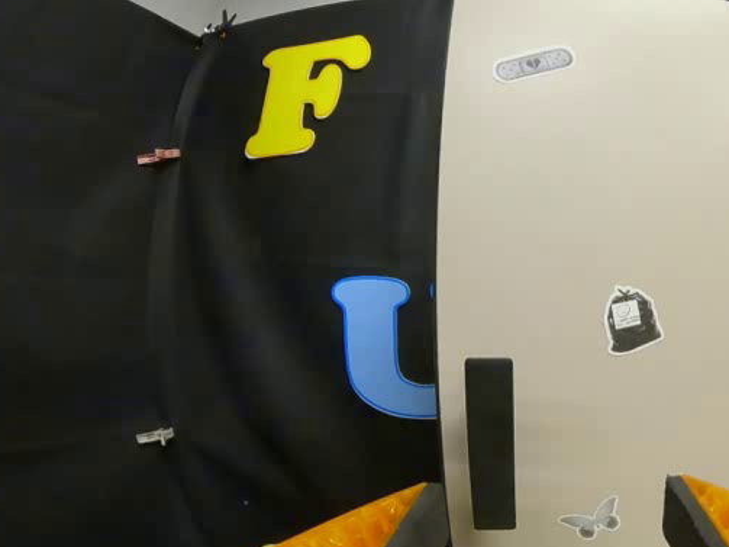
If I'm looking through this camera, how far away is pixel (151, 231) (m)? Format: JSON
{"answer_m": 1.039}
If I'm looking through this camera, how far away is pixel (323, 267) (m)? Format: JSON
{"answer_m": 0.909}
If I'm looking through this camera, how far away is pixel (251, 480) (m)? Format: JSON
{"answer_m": 0.967}
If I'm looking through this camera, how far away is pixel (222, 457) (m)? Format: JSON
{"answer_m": 0.979}
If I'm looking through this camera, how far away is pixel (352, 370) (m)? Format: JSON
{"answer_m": 0.882}
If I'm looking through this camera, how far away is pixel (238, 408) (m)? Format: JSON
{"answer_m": 0.984}
